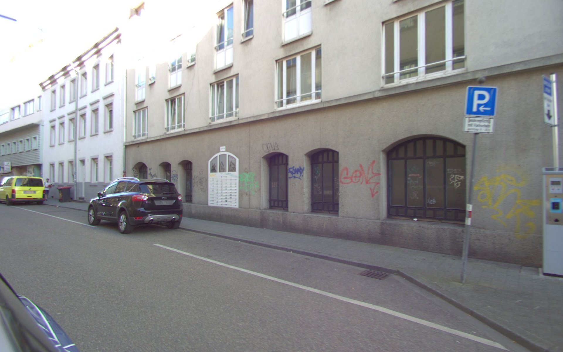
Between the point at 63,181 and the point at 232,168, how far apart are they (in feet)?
64.5

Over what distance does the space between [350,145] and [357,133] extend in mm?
350

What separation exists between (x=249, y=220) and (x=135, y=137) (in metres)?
9.82

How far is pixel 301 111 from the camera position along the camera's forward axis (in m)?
8.40

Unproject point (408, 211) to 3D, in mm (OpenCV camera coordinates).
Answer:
(3094, 835, 6899)

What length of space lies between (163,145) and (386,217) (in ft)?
34.7

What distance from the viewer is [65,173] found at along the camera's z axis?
73.9 ft

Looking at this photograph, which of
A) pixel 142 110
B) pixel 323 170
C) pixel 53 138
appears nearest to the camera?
pixel 323 170

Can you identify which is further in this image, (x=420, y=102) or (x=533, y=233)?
(x=420, y=102)

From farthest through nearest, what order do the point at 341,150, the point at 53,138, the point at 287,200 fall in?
1. the point at 53,138
2. the point at 287,200
3. the point at 341,150

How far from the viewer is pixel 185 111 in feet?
40.4

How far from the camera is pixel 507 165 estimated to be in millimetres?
5391

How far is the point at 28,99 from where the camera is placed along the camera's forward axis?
2830 cm

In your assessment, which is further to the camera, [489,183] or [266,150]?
[266,150]

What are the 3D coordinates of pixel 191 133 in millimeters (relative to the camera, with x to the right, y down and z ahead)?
(-3555, -1662, 12066)

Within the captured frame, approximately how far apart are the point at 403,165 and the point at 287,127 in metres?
3.54

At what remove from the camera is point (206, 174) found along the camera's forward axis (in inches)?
450

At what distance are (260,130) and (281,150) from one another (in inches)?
44.7

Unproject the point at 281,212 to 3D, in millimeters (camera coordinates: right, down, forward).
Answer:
(124, 1114, 8905)

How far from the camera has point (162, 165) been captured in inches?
547

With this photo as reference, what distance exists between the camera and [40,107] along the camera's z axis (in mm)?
27208

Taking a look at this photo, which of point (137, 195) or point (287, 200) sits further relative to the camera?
point (287, 200)

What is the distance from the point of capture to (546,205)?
16.6 ft
